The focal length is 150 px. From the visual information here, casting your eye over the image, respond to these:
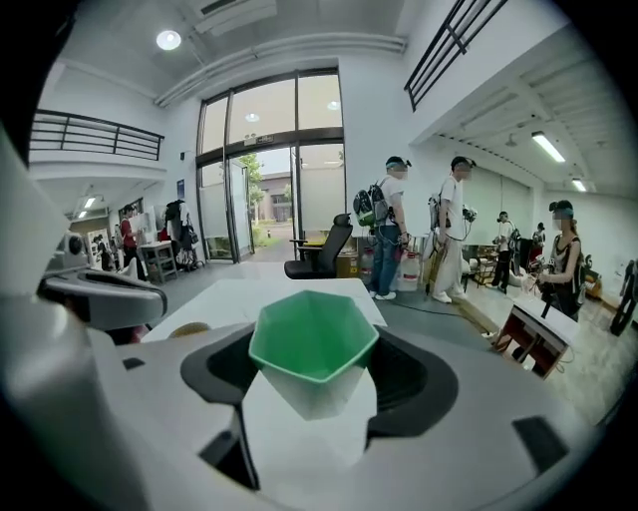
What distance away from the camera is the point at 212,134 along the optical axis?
265.3 centimetres

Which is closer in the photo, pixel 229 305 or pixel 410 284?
pixel 229 305

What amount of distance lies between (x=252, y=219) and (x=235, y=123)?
2.358 metres

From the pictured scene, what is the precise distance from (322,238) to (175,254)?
11.008 feet

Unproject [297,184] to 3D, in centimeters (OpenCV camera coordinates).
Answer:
(-36.7, -131.8, 277.8)

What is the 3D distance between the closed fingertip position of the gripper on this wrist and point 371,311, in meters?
0.399

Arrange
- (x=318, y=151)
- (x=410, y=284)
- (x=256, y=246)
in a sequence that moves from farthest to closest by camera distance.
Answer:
1. (x=256, y=246)
2. (x=318, y=151)
3. (x=410, y=284)

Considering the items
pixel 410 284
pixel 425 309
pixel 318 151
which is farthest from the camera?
pixel 318 151

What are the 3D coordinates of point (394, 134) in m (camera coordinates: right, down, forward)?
(1.407, -2.127, 2.137)

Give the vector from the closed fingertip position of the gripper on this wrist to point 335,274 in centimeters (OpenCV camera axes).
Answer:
(21.8, 20.3, 154.4)

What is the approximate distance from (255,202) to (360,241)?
2769 mm

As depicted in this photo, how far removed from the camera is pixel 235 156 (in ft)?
9.091

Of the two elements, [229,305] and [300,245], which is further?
[300,245]

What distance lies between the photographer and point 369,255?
2197 millimetres

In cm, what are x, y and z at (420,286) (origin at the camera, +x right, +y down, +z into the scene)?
(159.8, 54.1, 202.6)

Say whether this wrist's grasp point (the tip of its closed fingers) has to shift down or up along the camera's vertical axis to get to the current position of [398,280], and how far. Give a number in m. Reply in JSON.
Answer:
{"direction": "down", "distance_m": 0.355}

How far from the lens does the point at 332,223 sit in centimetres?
293.6

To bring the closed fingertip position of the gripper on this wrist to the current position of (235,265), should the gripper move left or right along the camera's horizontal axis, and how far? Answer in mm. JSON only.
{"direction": "left", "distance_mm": 1846}

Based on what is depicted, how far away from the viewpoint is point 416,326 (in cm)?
127.0

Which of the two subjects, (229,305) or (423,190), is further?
(423,190)

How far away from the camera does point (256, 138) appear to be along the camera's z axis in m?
2.563

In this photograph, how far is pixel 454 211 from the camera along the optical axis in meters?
1.280

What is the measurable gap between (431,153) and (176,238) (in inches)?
214.19

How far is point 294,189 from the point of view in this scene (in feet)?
9.226

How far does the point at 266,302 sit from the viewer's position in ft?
1.653

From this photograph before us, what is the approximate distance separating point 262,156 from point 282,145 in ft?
2.203

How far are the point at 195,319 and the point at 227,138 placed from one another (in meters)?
3.927
